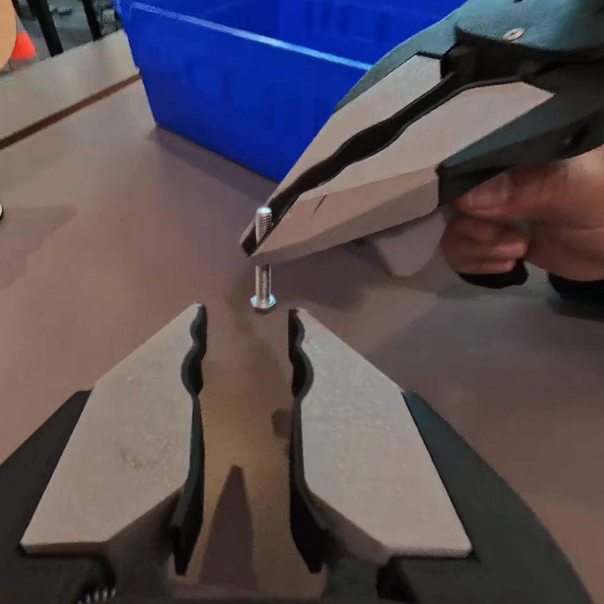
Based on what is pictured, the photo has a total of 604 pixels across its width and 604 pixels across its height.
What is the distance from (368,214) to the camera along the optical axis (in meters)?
0.143

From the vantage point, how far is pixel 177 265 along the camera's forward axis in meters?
0.277

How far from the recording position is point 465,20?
6.98 inches

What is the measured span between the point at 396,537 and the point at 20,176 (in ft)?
1.392

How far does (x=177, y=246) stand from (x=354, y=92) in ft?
0.537

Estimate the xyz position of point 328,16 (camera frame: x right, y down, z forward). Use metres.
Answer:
(0.021, -0.291, 0.468)

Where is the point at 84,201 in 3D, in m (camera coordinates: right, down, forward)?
(-0.182, -0.082, 0.330)

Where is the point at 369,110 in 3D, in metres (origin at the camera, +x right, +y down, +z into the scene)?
(0.023, -0.071, 0.169)

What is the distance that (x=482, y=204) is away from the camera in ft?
0.527

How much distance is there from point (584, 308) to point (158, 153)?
0.357 meters

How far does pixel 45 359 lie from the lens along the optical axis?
213mm

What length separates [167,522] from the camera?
63mm

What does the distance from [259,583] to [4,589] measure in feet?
0.401

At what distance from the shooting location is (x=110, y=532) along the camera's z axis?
0.057 m

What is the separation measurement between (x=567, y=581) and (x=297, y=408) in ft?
0.174

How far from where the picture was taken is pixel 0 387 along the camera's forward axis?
19.8 centimetres

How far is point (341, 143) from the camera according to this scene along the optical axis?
0.528ft

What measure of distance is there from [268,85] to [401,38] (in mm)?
201
